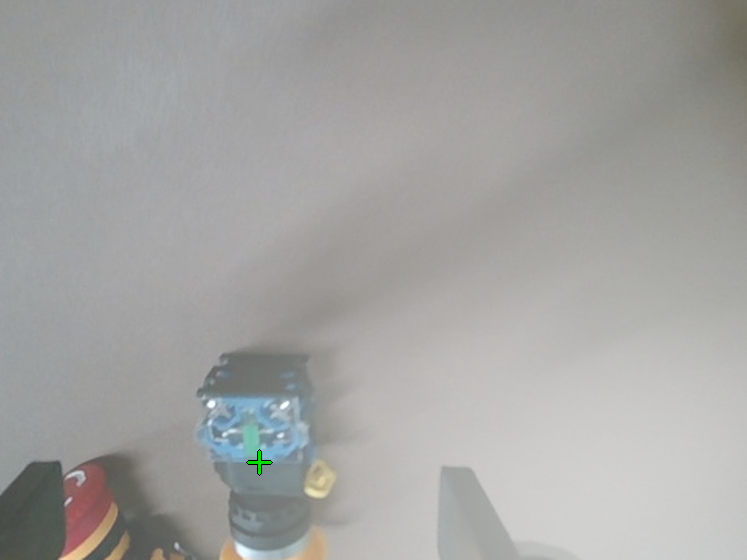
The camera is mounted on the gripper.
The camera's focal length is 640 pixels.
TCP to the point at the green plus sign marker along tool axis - 4 centimetres
